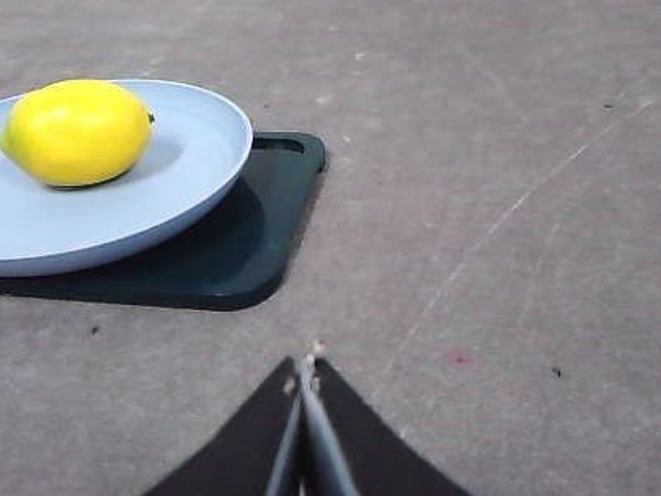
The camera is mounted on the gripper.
**Give a pixel on the black tray, and its distance along the optical axis in m.**
(260,255), 0.35 meters

**how much behind the surface at (64,332) is the surface at (201,98)
Report lengths in m. Round it. Leave out the unit.**
0.12

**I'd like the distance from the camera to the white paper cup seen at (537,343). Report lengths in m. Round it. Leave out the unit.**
Not visible

